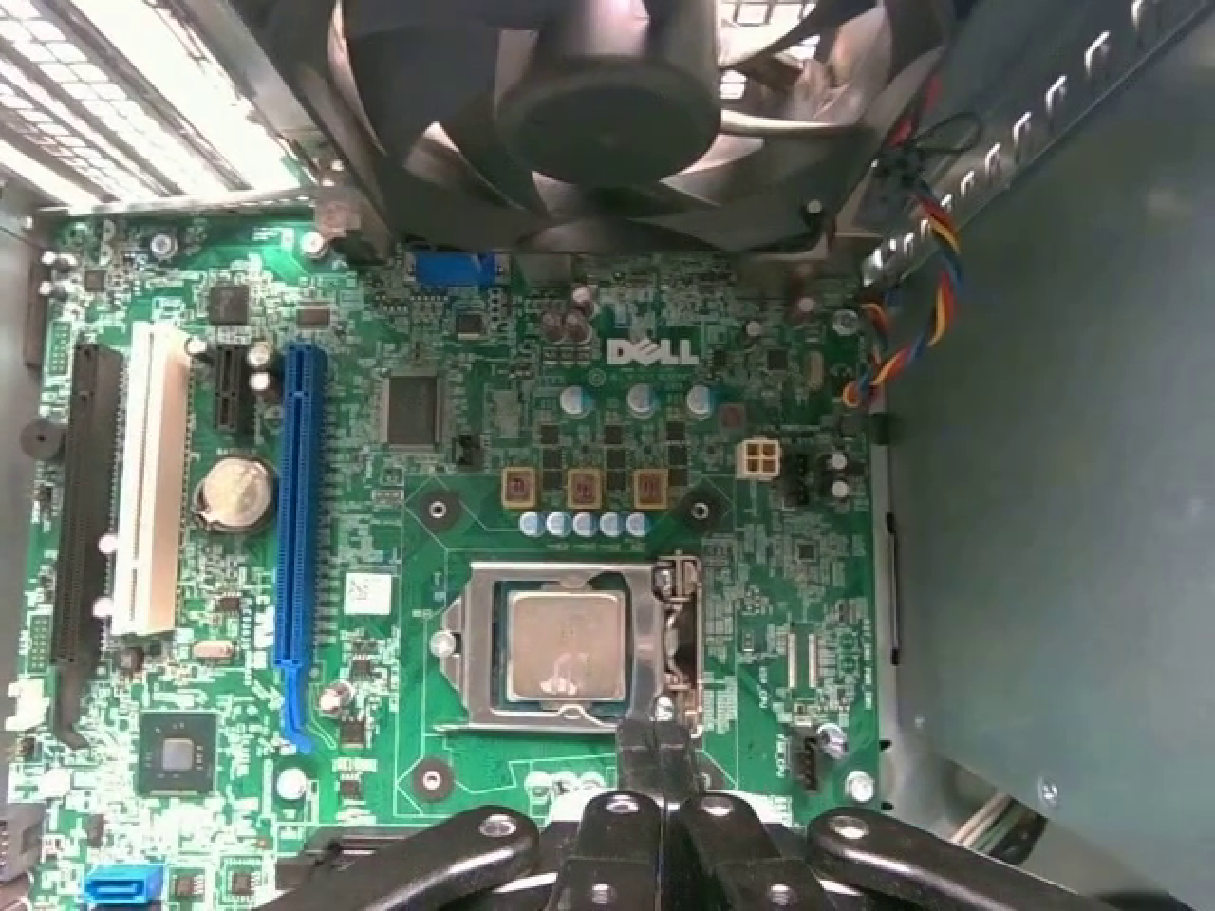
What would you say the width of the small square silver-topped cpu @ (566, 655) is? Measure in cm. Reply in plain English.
My estimate is 3.0 centimeters.
